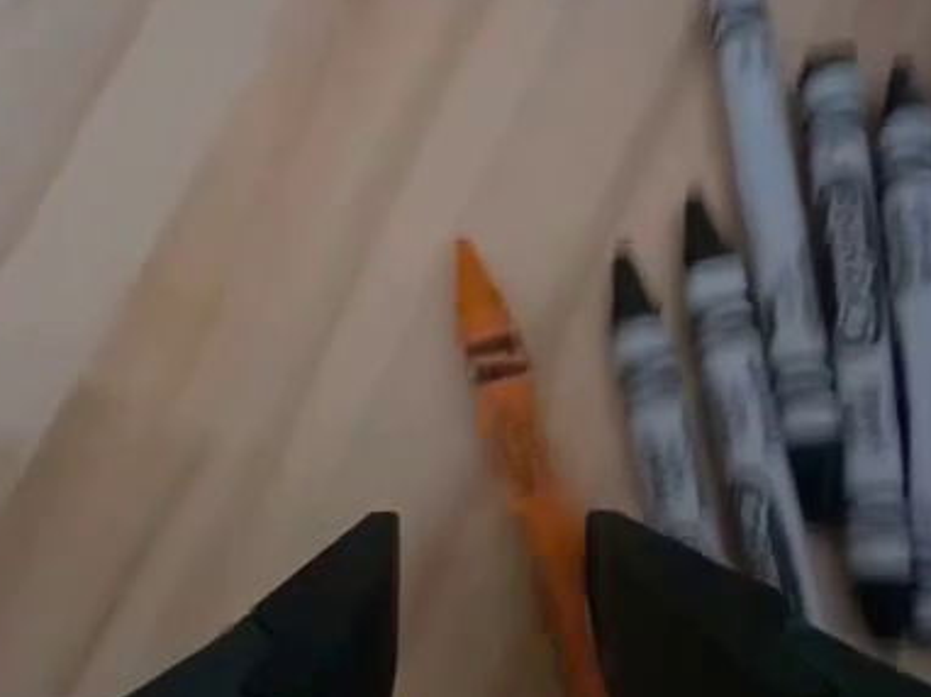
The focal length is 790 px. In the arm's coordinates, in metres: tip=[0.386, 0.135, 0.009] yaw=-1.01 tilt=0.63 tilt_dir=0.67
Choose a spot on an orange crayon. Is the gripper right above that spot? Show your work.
Orange crayon: pixel (552, 520)
Where the gripper would land: (507, 559)
Offset right in the picture: about 0.006 m
Offset up in the picture: about 0.006 m
Picture right, in the arm's axes = (cos(yaw), sin(yaw)) = (cos(-1.01), sin(-1.01)) = (0.532, -0.847)
Picture up, in the arm's axes = (-sin(yaw), cos(yaw)) = (0.847, 0.532)
Move = offset right * picture right + offset up * picture up = 0.006 * (0.532, -0.847) + 0.006 * (0.847, 0.532) = (0.008, -0.002) m
New position = tip + move = (0.386, 0.135) + (0.008, -0.002) = (0.394, 0.133) m
Length of the move = sqrt(0.008^2 + (-0.002)^2) = 0.008 m
Lined up (within 0.02 m)? 0.008 < 0.02, so yes
